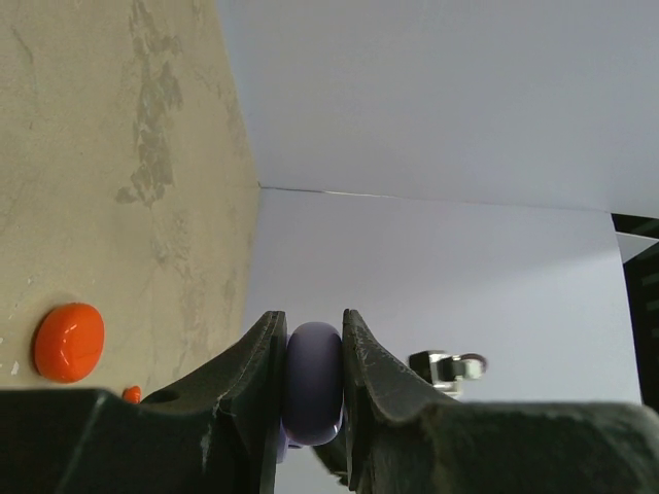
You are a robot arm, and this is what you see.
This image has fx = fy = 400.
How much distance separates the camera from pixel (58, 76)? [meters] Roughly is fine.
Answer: Looks like 0.24 meters.
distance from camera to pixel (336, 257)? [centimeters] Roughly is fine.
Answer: 96 centimeters, roughly.
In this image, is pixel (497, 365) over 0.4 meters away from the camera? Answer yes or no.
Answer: yes
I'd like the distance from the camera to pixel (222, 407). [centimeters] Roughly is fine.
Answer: About 7 centimeters.
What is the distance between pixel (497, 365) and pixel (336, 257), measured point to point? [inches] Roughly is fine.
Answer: Best guess: 17 inches.
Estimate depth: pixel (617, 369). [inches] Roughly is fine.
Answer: I'd say 36 inches.
